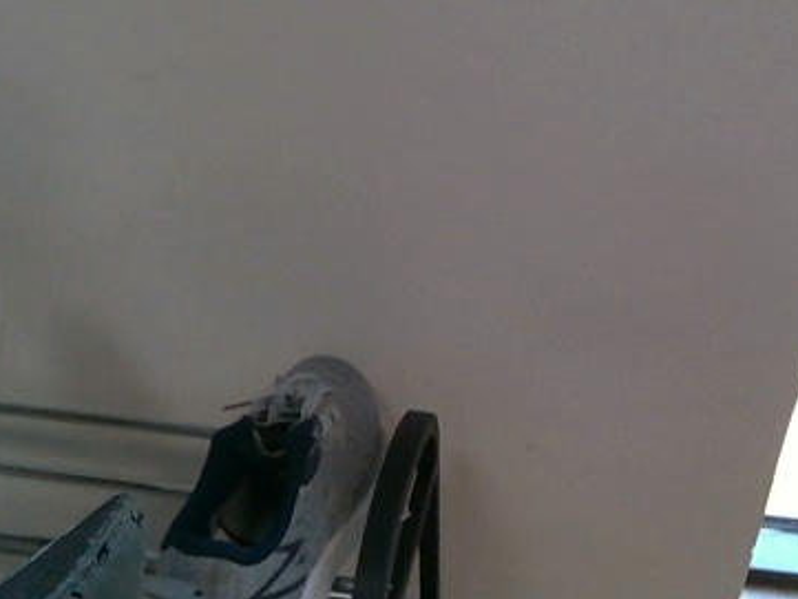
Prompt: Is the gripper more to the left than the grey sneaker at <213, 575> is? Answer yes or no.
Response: no

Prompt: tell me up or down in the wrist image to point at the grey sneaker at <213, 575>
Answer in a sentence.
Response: Going by the hand-eye camera, the hand must shift toward the grey sneaker at <213, 575> down.

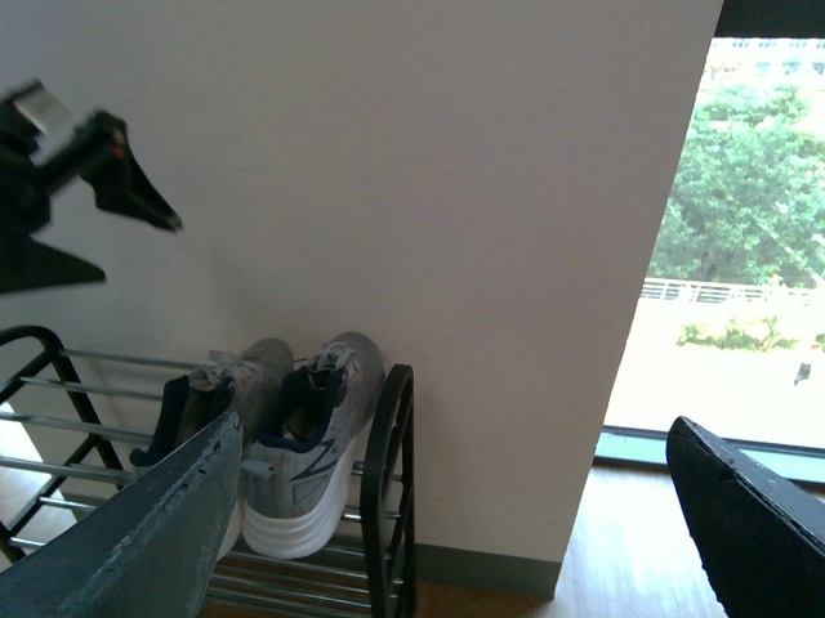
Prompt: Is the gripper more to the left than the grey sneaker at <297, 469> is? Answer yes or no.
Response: no

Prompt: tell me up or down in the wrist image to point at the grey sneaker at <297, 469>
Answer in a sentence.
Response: Going by the hand-eye camera, the hand must shift toward the grey sneaker at <297, 469> down.

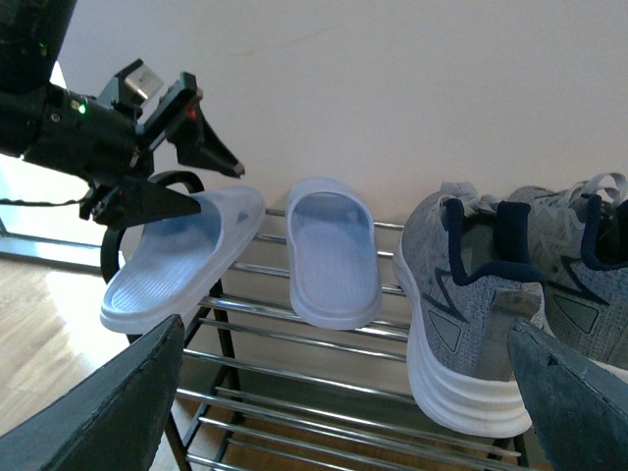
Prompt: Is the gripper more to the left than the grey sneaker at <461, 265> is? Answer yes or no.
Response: yes

